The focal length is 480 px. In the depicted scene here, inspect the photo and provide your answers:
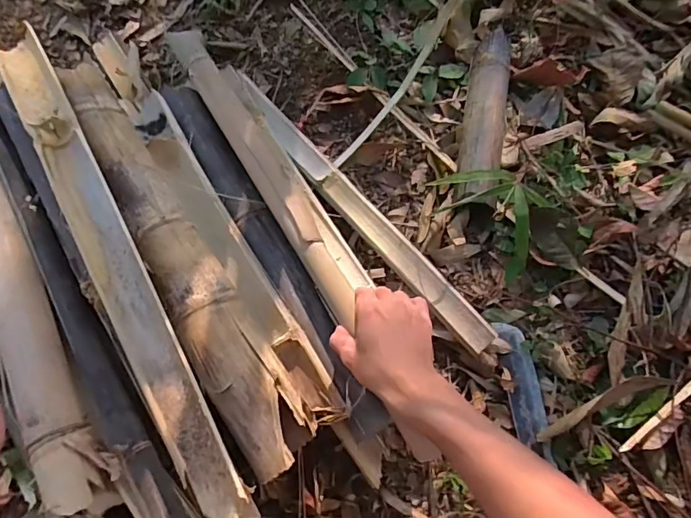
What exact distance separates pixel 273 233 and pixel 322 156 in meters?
0.142

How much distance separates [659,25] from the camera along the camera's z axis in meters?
0.761

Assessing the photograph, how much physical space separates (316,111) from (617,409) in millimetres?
562

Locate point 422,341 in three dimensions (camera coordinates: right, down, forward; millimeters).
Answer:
(73, 77, 450)

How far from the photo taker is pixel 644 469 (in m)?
0.549

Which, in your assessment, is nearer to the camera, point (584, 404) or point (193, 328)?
point (193, 328)

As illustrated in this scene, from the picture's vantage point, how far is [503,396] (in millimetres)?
590

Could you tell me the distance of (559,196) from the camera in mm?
664

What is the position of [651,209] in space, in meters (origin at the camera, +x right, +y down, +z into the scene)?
(0.406, -0.066, 0.634)

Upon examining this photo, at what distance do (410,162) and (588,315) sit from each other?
1.054 ft

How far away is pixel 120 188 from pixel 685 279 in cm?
68.5

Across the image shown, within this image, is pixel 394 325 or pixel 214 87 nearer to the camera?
pixel 394 325

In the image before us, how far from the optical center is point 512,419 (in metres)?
0.577

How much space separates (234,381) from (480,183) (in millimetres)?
404

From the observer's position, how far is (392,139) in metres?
0.721

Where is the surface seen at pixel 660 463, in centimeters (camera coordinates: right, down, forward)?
(35.6, 23.2, 54.0)

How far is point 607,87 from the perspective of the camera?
0.709m

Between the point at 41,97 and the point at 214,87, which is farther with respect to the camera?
the point at 214,87

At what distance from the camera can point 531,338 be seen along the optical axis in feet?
1.990

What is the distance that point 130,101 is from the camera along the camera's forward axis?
0.673m

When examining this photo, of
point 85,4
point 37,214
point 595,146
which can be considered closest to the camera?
point 37,214

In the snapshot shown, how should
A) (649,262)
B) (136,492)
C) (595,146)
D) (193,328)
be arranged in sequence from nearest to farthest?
1. (136,492)
2. (193,328)
3. (649,262)
4. (595,146)

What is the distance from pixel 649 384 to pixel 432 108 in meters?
0.471
